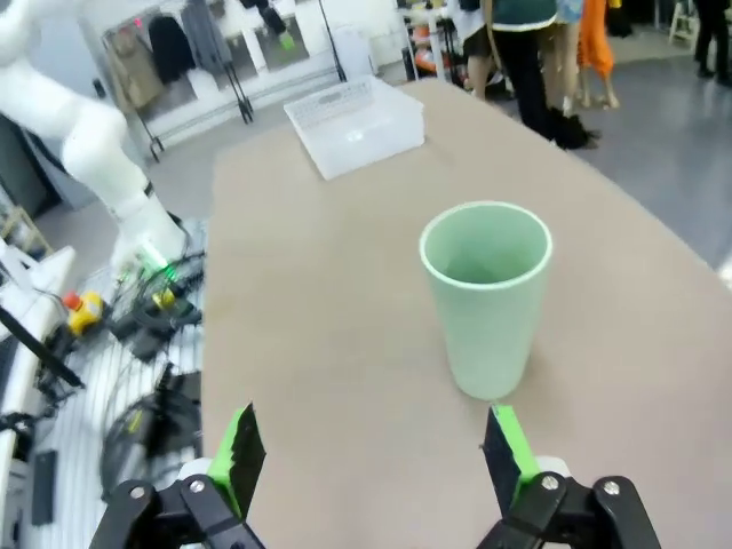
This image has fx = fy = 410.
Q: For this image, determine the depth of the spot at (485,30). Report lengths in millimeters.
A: 1764
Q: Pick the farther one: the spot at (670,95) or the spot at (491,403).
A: spot at (670,95)
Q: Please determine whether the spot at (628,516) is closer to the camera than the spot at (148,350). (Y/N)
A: Y
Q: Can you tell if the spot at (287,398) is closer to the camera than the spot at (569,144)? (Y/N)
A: Y
